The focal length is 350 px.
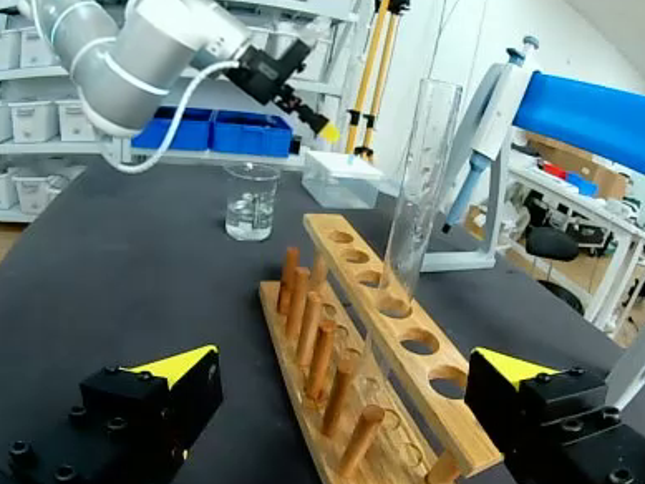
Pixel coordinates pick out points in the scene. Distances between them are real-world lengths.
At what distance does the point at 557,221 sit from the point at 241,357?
3288 millimetres

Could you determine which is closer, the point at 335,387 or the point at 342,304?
the point at 335,387

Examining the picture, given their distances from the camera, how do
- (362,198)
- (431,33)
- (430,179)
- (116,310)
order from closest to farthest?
(430,179) → (116,310) → (362,198) → (431,33)

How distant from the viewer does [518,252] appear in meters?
2.495

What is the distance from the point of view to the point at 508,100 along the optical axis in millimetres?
284

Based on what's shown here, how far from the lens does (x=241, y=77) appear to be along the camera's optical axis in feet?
1.475

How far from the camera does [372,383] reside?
0.220m

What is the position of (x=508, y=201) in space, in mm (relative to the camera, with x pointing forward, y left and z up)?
(2779, -1641, 354)

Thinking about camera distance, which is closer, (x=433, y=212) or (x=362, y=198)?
(x=433, y=212)

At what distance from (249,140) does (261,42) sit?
1.637 feet

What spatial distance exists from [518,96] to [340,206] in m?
0.349

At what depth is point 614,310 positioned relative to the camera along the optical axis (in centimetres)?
189.3

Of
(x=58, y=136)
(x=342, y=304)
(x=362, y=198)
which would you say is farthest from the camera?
(x=58, y=136)

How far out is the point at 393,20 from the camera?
1770 mm

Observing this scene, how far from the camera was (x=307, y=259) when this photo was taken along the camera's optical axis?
0.408 m

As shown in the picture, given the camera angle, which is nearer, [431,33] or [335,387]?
[335,387]

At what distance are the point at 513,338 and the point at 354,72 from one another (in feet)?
5.651

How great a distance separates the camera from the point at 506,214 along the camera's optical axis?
2.660 metres

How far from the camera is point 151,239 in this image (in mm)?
385

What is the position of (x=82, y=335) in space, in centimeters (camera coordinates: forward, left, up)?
(22.7, 19.6, -7.7)

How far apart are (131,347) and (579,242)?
3658mm

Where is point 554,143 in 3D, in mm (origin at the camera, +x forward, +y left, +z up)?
(2661, -2164, 918)

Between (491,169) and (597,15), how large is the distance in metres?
4.030
